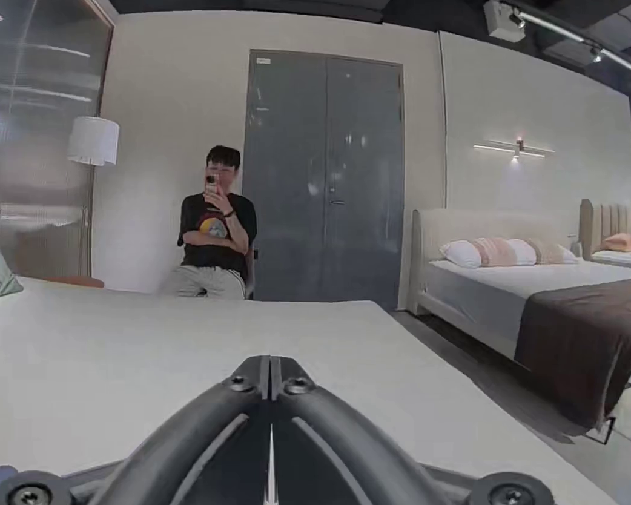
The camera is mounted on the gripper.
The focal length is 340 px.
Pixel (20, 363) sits 0.55 m from the camera.
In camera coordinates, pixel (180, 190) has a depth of 2.71 m.
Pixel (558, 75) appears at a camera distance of 3.19 m.
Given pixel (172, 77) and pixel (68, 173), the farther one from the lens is pixel (172, 77).
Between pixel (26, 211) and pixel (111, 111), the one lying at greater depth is pixel (111, 111).
